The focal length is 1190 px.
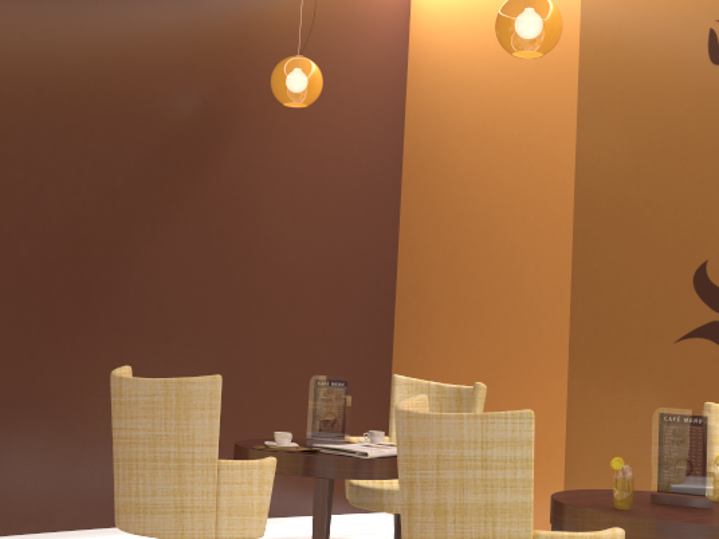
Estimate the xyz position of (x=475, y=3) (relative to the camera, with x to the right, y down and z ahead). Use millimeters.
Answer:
(738, -1695, 7522)

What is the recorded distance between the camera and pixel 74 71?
634 centimetres

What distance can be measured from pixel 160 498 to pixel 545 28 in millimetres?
2572

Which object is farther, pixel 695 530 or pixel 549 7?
pixel 549 7

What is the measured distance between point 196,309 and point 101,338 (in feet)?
2.15

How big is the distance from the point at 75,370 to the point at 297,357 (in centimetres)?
154

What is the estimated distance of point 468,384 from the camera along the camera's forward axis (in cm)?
730

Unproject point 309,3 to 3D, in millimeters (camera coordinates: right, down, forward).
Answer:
(-320, -1695, 7488)

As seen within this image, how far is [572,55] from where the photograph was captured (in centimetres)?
684

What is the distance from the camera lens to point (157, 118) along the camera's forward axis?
673 centimetres

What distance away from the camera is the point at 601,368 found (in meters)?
6.51

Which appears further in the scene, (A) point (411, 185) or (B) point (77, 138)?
(A) point (411, 185)

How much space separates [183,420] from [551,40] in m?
2.28

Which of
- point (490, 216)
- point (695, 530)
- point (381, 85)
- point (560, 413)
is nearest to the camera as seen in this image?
point (695, 530)

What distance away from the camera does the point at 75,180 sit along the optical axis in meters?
6.35

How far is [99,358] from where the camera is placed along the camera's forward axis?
6.47 m

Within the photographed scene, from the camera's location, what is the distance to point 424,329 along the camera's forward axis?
7.66 m

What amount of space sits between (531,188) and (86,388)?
279cm

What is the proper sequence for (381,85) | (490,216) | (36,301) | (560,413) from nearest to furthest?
(36,301) → (560,413) → (490,216) → (381,85)

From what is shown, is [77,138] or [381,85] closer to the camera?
[77,138]

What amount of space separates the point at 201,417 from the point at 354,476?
2.72 ft

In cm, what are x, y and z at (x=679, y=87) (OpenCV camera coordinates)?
(167, -95, 624)

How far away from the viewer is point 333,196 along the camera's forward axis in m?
7.59
